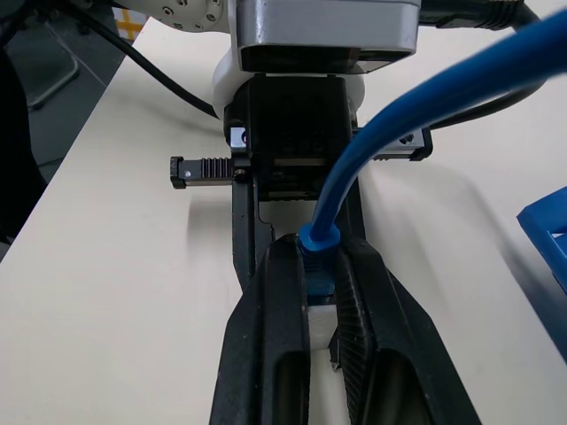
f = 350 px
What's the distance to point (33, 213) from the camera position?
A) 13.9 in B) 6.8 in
B
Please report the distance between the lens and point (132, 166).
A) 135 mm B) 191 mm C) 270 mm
B
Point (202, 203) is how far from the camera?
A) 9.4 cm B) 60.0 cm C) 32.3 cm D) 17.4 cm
D
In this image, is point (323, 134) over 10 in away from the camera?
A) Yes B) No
B
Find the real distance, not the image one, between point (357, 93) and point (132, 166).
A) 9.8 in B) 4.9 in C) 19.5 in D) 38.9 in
B
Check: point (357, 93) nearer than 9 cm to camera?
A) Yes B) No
B
